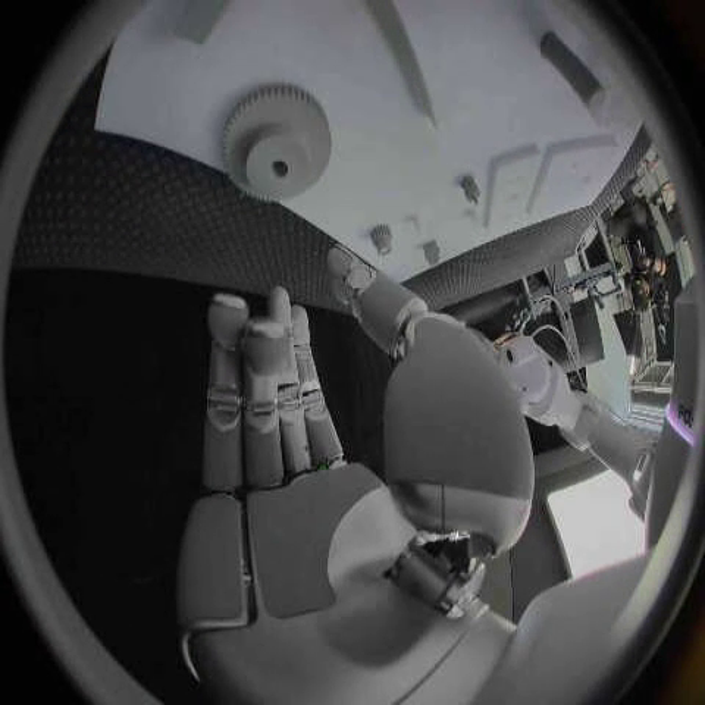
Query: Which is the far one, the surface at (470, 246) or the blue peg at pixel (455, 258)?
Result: not found
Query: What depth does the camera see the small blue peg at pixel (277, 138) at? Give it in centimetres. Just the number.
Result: no small blue peg in this image
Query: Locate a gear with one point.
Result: (276, 143)
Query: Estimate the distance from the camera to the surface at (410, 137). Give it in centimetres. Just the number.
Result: 9.9
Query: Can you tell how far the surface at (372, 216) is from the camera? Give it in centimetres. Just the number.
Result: 17.1
